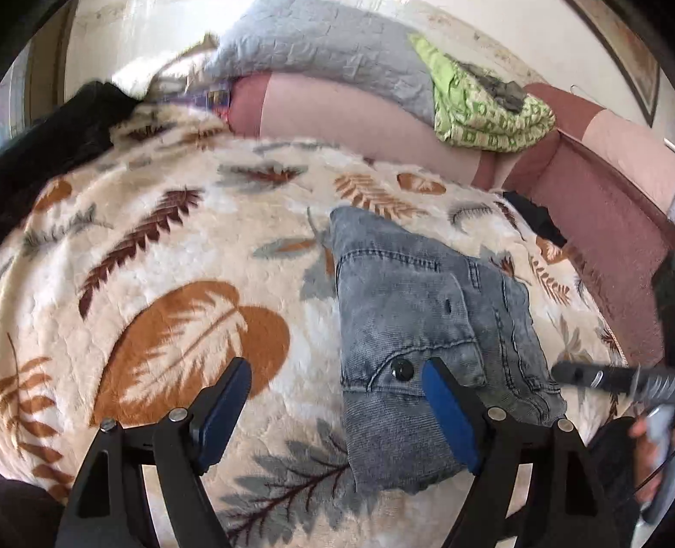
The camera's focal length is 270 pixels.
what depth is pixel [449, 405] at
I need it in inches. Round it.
3 inches.

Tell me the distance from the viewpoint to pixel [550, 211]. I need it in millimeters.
642 millimeters.

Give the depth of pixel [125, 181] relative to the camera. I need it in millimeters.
249 millimeters.

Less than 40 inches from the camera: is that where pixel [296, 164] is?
Yes.

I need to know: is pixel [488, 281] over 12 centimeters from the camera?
Yes.

